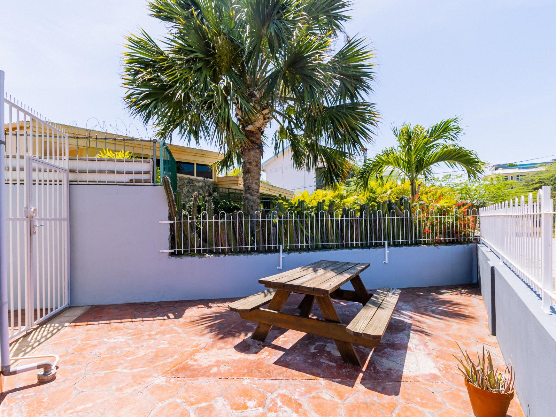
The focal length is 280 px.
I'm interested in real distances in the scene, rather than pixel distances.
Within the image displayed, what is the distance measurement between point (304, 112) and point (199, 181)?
664 cm

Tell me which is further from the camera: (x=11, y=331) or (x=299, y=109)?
(x=299, y=109)

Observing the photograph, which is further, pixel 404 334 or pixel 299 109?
pixel 299 109

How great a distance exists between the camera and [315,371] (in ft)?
8.97

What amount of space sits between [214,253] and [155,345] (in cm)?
218

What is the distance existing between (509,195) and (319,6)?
25.4 ft

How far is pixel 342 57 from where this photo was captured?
5.84m

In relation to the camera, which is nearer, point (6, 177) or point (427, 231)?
point (6, 177)

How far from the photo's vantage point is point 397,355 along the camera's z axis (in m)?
3.03

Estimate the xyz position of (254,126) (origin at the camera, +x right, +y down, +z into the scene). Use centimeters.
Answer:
(-49, -170, 585)

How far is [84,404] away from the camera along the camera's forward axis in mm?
2257

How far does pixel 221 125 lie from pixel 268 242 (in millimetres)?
2406

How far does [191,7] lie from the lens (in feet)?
17.4

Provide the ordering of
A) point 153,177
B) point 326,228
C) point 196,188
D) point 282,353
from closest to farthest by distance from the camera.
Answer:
point 282,353 < point 153,177 < point 326,228 < point 196,188

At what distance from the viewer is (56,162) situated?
474 centimetres

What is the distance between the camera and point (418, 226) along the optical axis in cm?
637

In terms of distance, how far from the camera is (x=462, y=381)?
2555mm

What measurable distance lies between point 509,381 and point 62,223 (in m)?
5.85

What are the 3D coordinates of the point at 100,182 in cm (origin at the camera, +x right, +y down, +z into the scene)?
(-312, -45, 490)

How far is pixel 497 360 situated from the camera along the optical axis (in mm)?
2910

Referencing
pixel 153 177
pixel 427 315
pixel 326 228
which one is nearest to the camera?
pixel 427 315

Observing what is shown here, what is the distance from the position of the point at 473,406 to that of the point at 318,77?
4873mm

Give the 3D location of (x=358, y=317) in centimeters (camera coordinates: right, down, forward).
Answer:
(83, 113, 288)
